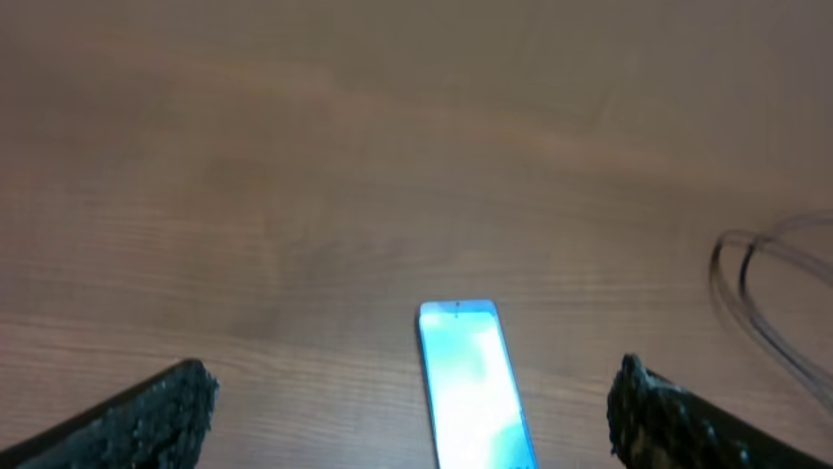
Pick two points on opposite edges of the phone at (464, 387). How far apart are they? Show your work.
Physical span ≈ 7.7 cm
Endpoints: (427, 393), (515, 380)
Apparent span = √((515 - 427)² + (393 - 380)²) = 89 px
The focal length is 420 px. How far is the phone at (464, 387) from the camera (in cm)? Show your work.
Distance from the camera = focal length × physical span / apparent span = 420 × 7.7 / 89 = 36.3 cm
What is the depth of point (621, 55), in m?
0.533
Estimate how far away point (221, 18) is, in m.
0.509
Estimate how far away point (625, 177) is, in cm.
57.2
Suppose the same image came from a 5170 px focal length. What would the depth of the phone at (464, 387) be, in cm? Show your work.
Distance from the camera = focal length × physical span / apparent span = 5170 × 7.7 / 89 = 447.3 cm
